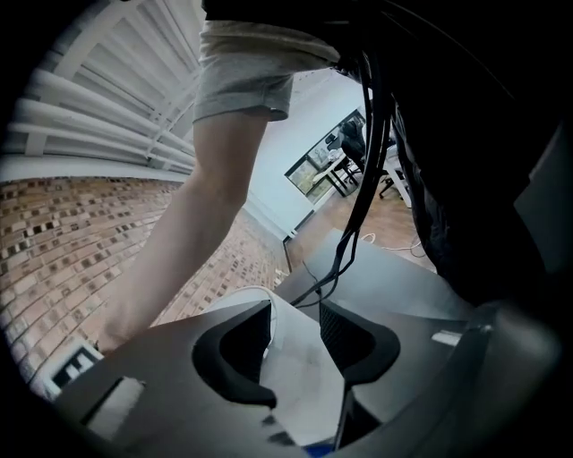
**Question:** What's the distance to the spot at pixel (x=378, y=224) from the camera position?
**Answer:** Roughly 153 cm.

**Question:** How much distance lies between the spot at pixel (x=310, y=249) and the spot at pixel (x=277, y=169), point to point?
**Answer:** Roughly 219 cm.

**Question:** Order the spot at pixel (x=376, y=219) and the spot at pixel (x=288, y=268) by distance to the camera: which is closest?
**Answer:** The spot at pixel (x=376, y=219).

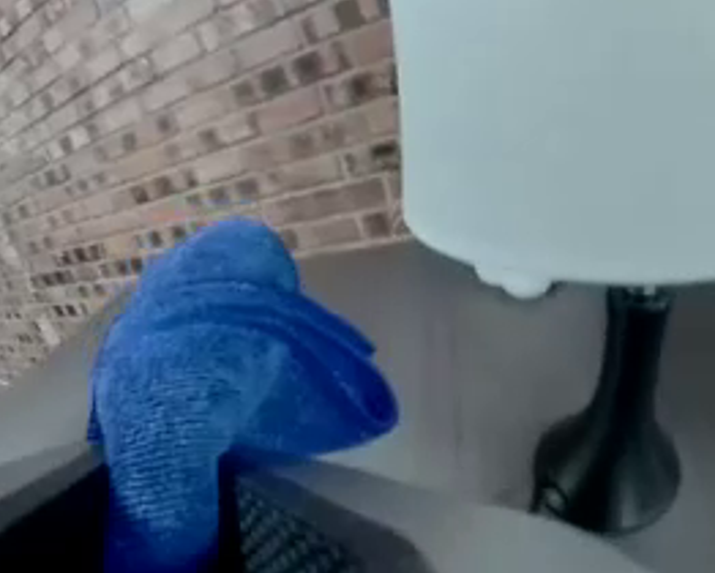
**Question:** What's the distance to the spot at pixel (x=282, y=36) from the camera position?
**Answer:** Roughly 64 cm.

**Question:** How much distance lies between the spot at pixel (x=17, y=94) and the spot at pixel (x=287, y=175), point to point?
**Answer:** Roughly 78 cm.

